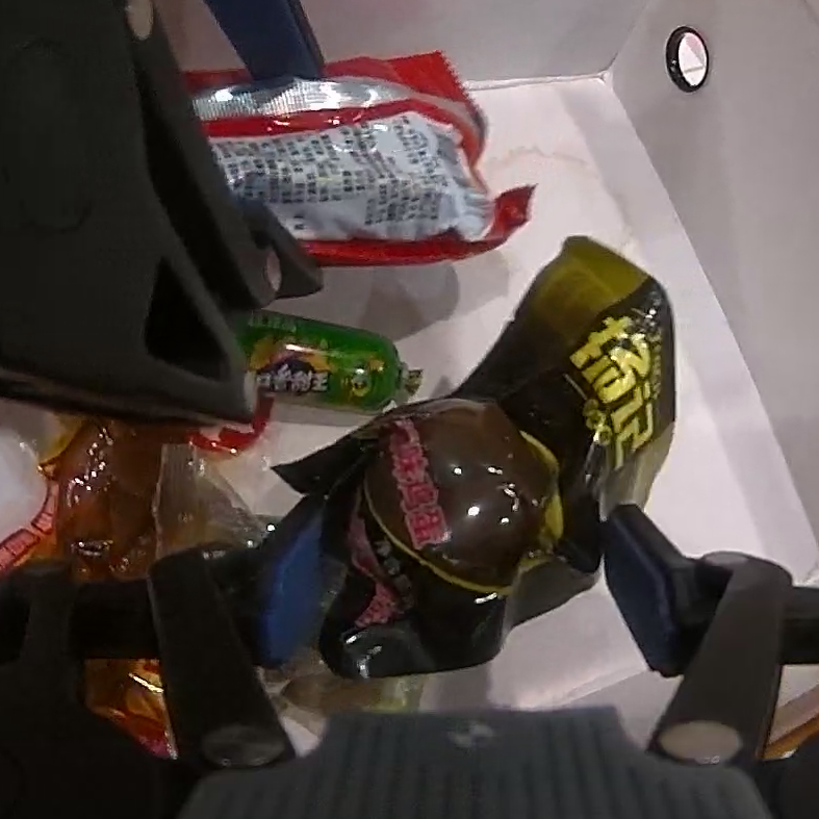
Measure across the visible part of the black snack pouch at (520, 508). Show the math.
Physical span ~ 4.5 cm
Edge pixels: (435, 400), (583, 588)
Span in the image = sqrt((583 - 435)**2 + (588 - 400)**2) = 239 px
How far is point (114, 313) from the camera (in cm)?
7.0
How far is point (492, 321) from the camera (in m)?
0.245
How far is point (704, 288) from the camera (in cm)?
26.8
